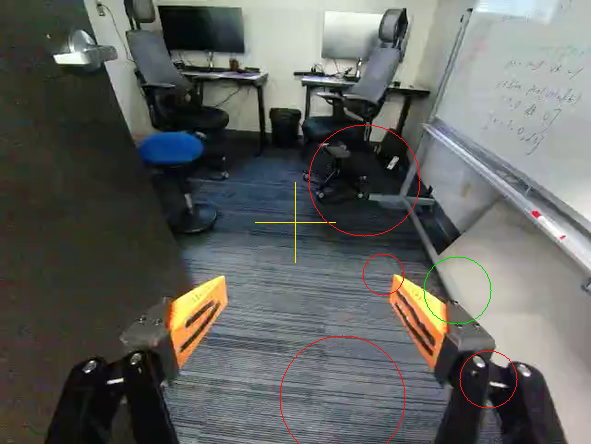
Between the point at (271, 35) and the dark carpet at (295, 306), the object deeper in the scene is the point at (271, 35).
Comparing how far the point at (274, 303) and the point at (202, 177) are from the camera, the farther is the point at (202, 177).
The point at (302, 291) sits 3.9 feet from the camera.
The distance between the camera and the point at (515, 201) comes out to 2.3 feet.
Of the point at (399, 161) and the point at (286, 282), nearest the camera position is the point at (286, 282).
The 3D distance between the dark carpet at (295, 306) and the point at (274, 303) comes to 0.4 feet.
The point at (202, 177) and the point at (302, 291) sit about 5.1 feet from each other.
